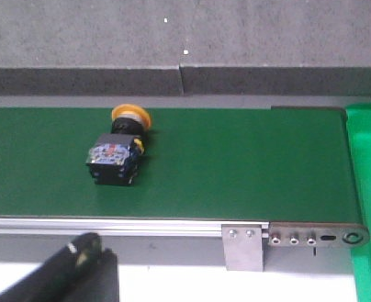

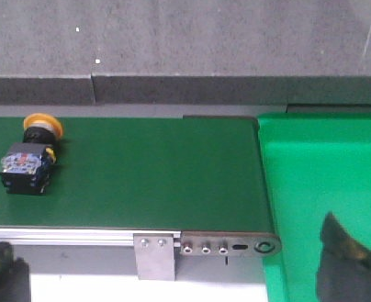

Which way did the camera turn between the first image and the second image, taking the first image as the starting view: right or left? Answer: right
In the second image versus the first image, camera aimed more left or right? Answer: right
